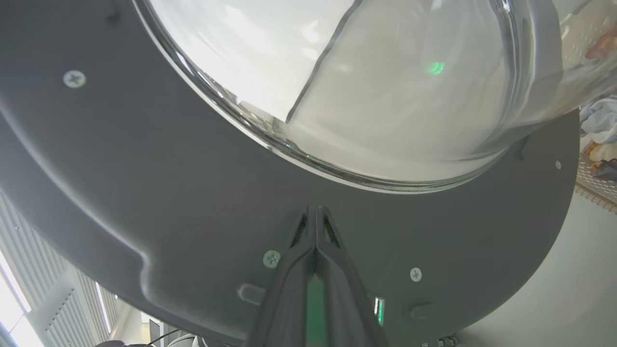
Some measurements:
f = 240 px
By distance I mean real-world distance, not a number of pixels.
point-to-point distance point [500, 320]–point [543, 295]	9.4 centimetres.
lens-to-point [543, 295] distance	38.4 centimetres.
point [526, 334] depth (from camera)	38.8 centimetres.
point [553, 297] distance from lens	37.0 centimetres.
real distance point [553, 297] to point [512, 318]	8.2 centimetres.
point [500, 320] camera range	43.5 centimetres.
depth to point [578, 239]	35.6 centimetres.
